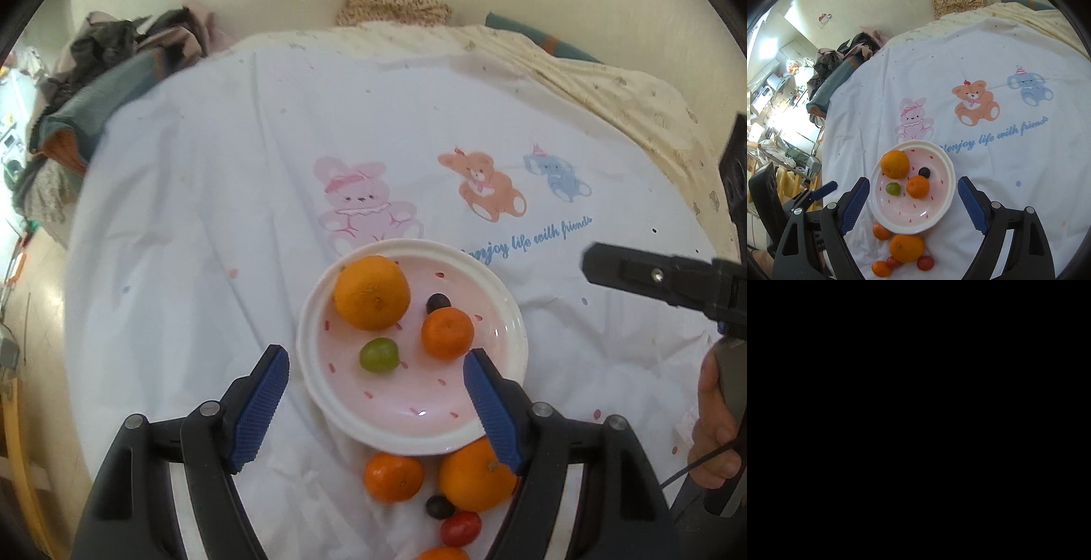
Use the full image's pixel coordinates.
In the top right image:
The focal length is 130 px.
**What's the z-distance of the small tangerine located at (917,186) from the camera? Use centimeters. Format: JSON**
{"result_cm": 22.9}

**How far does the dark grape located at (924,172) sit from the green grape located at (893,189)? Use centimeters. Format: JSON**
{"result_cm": 7.3}

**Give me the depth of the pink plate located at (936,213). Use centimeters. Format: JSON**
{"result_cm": 20.1}

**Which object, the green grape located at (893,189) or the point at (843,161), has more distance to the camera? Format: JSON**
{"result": "point at (843,161)"}

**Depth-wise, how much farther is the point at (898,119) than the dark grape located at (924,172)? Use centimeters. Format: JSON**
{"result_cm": 11.6}

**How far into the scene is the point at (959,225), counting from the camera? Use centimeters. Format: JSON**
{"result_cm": 17.9}

